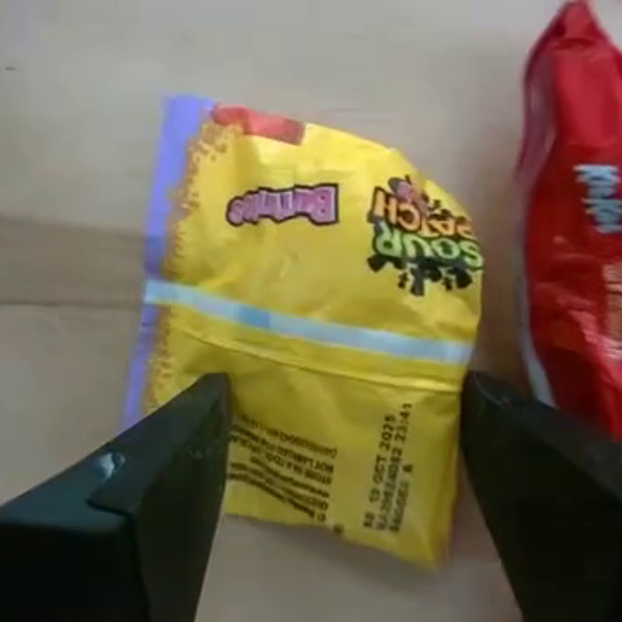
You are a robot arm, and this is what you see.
* **left/right shift for the yellow packet:** Left 0.8 centimetres
* **gripper-frame vertical shift to the yellow packet:** Up 1.7 centimetres
* **camera-to-yellow packet distance:** 10.3 centimetres
